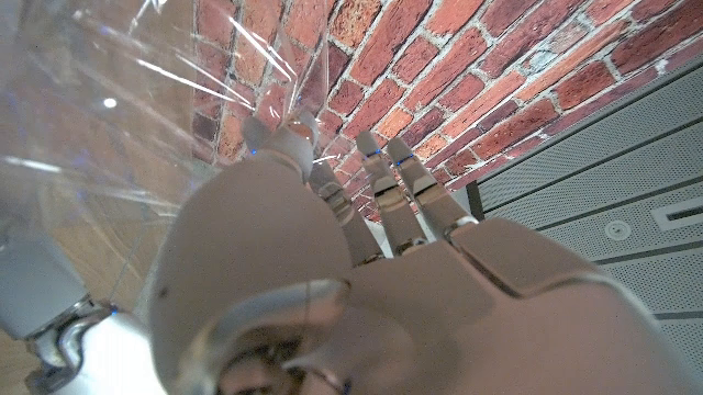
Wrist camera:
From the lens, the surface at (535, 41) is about 43.6 cm away.
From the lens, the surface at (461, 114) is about 57.7 cm away.
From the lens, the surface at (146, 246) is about 55.5 cm away.
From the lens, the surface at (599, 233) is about 102.3 cm away.
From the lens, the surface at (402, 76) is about 49.6 cm away.
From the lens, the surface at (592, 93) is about 50.8 cm away.
